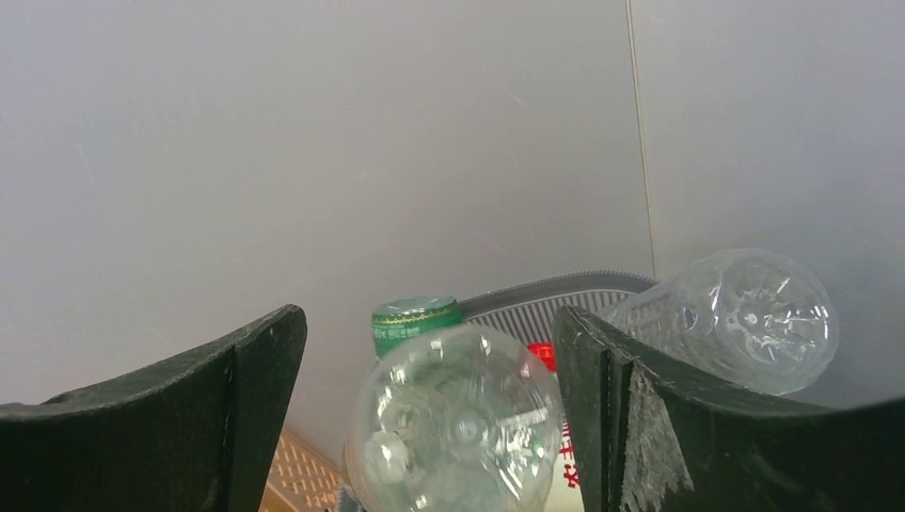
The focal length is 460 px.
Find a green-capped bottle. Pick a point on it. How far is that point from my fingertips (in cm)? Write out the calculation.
Where the fingertips would meet: pixel (427, 314), depth ≈ 14.9 cm
Green-capped bottle: pixel (410, 317), depth ≈ 30.7 cm
Ahead = object depth - fingertip depth = 30.7 - 14.9 = 15.8 cm
Right of the fingertips ≈ -2.0 cm
Down from the fingertips ≈ 2.0 cm
Straight-line distance = √(ahead² + right² + down²) = √(15.8² + (-2.0)² + 2.0²) = 16.1 cm
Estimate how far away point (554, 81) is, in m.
0.410
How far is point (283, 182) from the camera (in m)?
0.397
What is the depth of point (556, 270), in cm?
52.9
